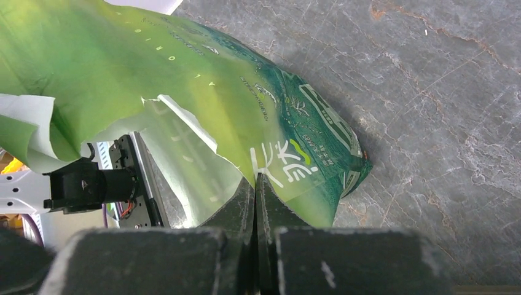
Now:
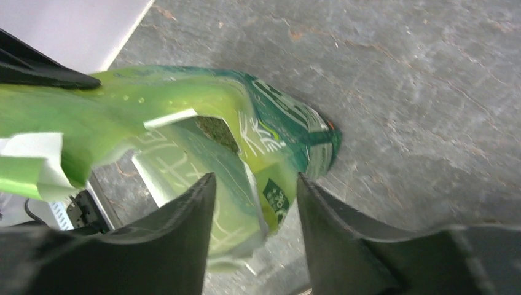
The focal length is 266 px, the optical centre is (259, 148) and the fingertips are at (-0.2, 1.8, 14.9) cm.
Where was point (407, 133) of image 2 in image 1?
[489, 157]
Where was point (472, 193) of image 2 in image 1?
out of view
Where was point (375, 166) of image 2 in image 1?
[435, 185]
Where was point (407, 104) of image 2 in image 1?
[499, 121]
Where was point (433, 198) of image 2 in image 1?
[501, 241]
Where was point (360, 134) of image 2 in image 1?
[427, 144]
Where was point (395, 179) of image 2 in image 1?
[457, 206]
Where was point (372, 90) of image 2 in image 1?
[456, 96]
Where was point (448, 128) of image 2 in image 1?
out of view
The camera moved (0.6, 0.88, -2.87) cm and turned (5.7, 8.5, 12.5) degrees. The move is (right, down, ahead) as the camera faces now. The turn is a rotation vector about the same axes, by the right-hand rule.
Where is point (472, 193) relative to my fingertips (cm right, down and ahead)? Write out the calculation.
Same point in image 1: out of view, so can't triangulate
Depth by eye ≈ 27.8 cm
Right of the camera ≈ 22.6 cm
Down from the camera ≈ 4.9 cm
From the fingertips = (right, down, depth) - fingertips = (22.6, 4.9, 27.8) - (-0.2, 1.8, 14.9) = (22.8, 3.1, 12.9) cm
Between the fingers? no
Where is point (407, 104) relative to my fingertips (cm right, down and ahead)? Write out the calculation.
Same point in image 1: (499, 121)
Lens distortion: small, but the point shifts too little to triangulate reliably
Depth by eye ≈ 30.6 cm
Right of the camera ≈ 17.2 cm
Down from the camera ≈ -5.1 cm
From the fingertips = (right, down, depth) - fingertips = (17.2, -5.1, 30.6) - (-0.2, 1.8, 14.9) = (17.4, -6.9, 15.7) cm
Between the fingers? no
